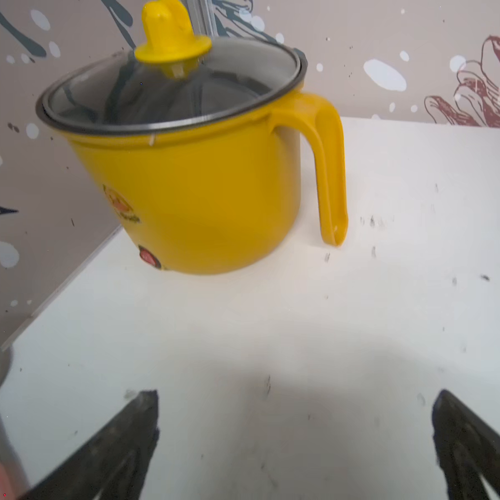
Input: Which way is the yellow cap from the hand, and how far along each of the hand's axes, in cm?
Output: Left 7.3 cm, then up 11.3 cm, then forward 14.3 cm.
